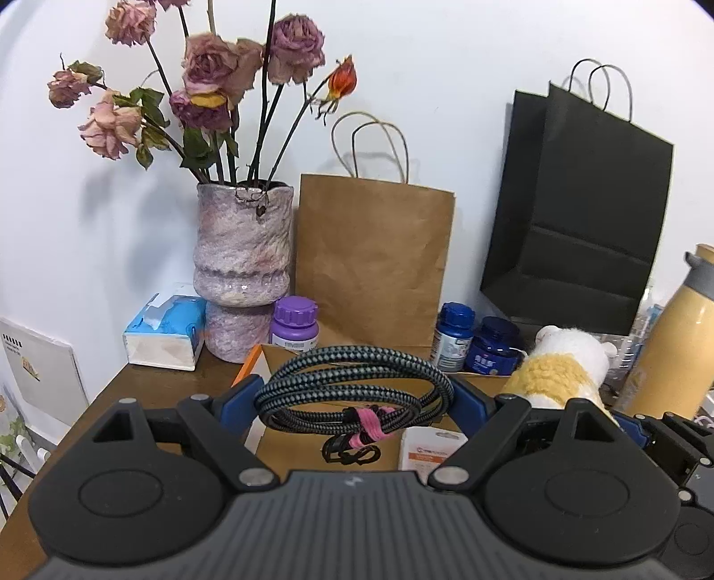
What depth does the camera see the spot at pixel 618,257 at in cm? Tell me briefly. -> Roughly 36.8cm.
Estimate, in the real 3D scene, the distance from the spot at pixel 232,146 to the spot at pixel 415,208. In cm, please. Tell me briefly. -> About 22.7cm, straight-line.
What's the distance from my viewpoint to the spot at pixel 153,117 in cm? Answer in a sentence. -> It's 30.8cm away.
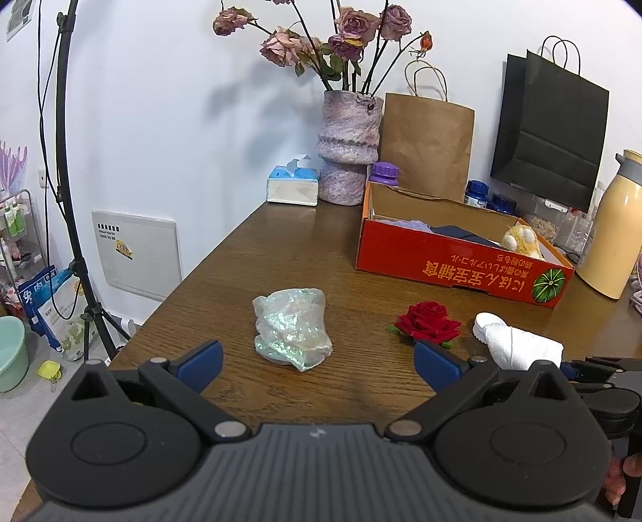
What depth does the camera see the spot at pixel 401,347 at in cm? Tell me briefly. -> Roughly 26.6cm.
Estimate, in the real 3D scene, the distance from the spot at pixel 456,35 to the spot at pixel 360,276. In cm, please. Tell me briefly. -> About 62.0cm, straight-line.
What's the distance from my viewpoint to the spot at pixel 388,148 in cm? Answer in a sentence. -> It's 60.5cm away.
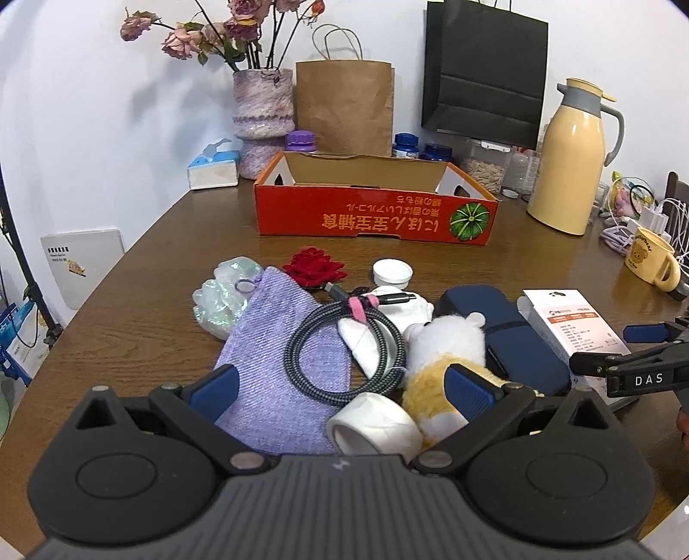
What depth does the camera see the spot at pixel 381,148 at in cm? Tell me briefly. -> Roughly 64.5cm.
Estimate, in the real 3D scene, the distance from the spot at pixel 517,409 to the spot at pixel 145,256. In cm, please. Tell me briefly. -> About 43.6cm, straight-line.
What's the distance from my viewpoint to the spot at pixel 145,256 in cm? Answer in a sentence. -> It's 37.1cm away.
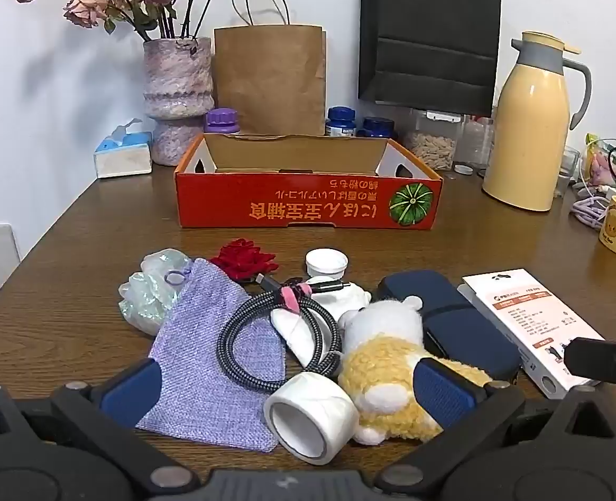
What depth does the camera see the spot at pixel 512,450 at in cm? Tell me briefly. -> Roughly 6.1cm.
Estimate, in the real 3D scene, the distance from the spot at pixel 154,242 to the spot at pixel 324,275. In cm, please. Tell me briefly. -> About 20.4cm, straight-line.
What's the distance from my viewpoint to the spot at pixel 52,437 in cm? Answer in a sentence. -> It's 7.6cm away.
